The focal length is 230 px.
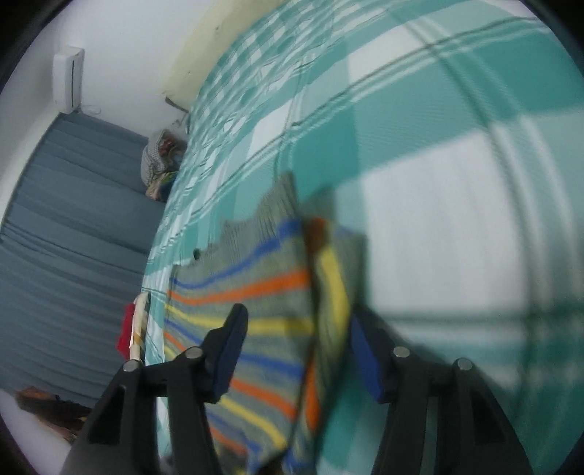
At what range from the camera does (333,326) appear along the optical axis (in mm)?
96

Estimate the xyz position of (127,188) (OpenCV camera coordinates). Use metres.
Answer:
(-1.640, -0.608, 1.685)

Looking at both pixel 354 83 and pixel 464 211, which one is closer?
pixel 464 211

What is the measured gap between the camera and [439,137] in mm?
73

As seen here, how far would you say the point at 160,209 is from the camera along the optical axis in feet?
6.192

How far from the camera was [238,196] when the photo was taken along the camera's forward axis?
0.752ft

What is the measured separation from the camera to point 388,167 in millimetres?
94

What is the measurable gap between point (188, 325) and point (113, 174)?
2349 millimetres

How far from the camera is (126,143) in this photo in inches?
67.62

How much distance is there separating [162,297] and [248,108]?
1.699 feet

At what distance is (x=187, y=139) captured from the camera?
6.274 ft

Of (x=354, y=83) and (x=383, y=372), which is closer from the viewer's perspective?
(x=383, y=372)

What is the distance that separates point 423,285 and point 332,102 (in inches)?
5.92

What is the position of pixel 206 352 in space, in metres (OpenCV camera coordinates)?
(-0.033, 0.038, 0.073)

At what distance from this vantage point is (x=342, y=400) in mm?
85

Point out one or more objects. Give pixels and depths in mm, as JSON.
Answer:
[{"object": "teal-and-white plaid bedsheet", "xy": [438, 219], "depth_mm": 71}]

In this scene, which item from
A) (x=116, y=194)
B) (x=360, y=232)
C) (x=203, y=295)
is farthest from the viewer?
(x=116, y=194)

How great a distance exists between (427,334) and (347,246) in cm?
5.3
